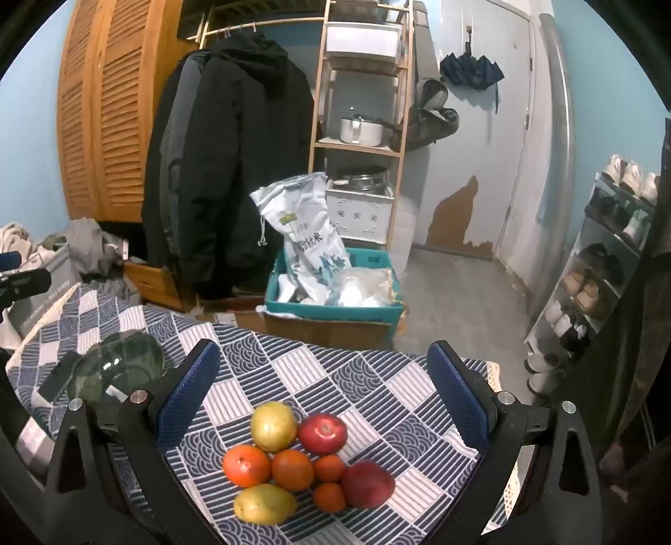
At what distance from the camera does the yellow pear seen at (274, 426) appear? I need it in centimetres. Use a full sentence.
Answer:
The yellow pear seen at (274, 426) appears at a camera distance of 30.4 cm.
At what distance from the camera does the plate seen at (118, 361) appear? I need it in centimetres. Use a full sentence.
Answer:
The plate seen at (118, 361) appears at a camera distance of 39.5 cm.
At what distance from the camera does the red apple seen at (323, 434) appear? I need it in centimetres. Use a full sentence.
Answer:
The red apple seen at (323, 434) appears at a camera distance of 30.8 cm.
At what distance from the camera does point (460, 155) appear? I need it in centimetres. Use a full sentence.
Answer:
Point (460, 155) appears at a camera distance of 135.2 cm.
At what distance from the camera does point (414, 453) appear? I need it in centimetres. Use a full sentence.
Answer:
Point (414, 453) appears at a camera distance of 31.9 cm.
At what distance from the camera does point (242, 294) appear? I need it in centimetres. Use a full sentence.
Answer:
Point (242, 294) appears at a camera distance of 101.7 cm.
